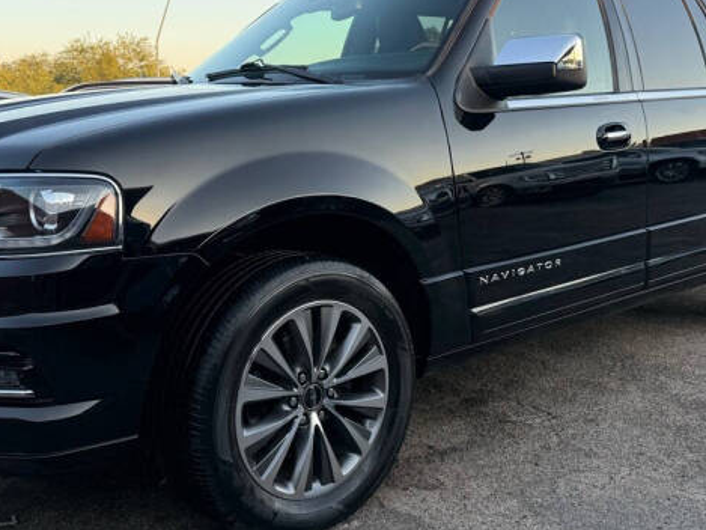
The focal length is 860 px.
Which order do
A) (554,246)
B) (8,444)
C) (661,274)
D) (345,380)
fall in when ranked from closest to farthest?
(8,444) < (345,380) < (554,246) < (661,274)

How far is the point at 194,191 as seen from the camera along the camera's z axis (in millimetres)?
2229

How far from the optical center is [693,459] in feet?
9.80

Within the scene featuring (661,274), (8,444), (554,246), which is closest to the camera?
(8,444)

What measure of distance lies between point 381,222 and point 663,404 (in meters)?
1.69

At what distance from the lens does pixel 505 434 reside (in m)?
3.27

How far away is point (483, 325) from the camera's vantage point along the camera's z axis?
9.78 ft

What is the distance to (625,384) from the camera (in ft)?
12.4

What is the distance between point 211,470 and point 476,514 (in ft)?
2.82

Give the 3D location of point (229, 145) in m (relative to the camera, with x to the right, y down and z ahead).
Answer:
(-0.33, -0.32, 2.31)

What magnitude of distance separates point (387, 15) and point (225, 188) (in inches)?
53.6

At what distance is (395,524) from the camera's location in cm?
259

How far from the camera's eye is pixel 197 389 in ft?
7.33

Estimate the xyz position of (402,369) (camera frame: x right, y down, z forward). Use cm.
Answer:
(16, 32, 268)

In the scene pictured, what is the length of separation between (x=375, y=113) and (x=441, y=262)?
1.74 feet

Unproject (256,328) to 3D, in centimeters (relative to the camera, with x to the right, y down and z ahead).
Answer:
(-26, 17, 231)

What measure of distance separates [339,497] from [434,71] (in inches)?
55.3

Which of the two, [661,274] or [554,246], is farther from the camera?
[661,274]

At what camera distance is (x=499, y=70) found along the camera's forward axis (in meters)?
2.81

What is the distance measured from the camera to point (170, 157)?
222 cm

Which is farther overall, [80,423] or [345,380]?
[345,380]

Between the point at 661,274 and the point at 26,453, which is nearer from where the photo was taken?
the point at 26,453

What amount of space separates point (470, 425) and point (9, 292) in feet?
6.29
